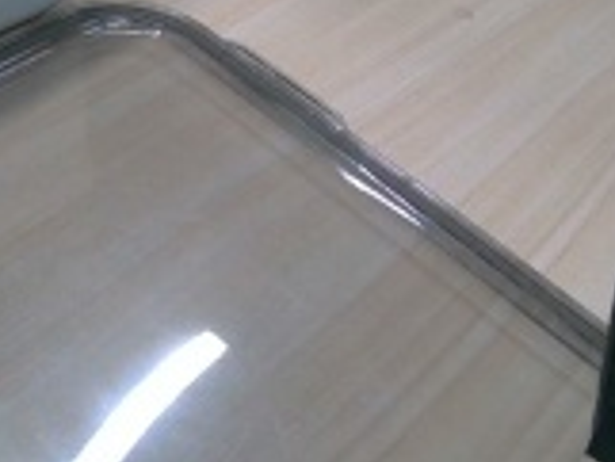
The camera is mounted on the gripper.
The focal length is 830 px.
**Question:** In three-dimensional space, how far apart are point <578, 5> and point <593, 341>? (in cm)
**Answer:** 13.3

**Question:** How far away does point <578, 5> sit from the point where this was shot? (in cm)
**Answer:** 28.6

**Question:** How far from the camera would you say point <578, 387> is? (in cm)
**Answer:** 18.8

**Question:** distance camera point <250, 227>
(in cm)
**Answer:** 19.3

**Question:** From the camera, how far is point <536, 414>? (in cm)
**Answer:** 18.1

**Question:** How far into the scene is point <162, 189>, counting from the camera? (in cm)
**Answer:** 19.3

